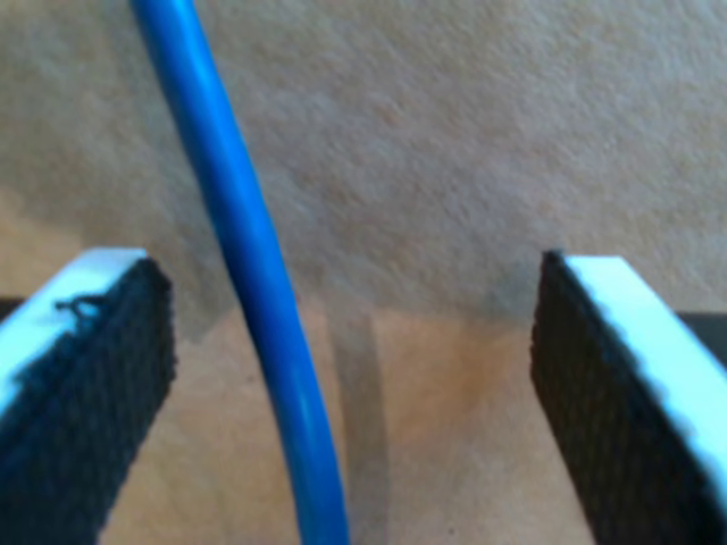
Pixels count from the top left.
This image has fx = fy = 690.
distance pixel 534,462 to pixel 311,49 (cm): 6.8
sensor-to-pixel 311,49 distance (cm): 8.4
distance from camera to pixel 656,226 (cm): 9.3
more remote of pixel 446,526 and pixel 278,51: pixel 446,526
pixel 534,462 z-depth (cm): 10.5
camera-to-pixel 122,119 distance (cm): 8.7
